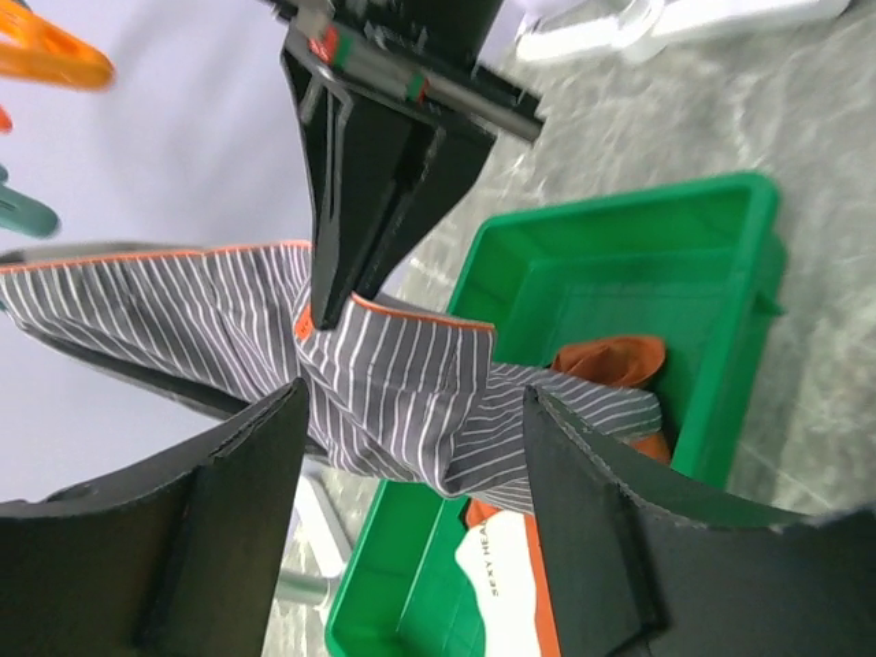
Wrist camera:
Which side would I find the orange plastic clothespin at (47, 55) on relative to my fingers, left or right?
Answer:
Left.
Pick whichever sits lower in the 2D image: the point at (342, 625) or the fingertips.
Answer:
The point at (342, 625).
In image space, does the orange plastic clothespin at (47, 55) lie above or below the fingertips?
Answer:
Above.
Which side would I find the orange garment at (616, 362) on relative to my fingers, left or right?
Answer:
Right.
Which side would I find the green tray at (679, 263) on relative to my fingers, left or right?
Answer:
Right.
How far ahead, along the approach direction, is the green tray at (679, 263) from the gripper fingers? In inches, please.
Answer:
~7.6 in.
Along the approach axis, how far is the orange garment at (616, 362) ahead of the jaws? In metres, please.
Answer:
~0.112 m.
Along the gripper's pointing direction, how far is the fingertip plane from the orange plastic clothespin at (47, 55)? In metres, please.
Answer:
~0.107 m.
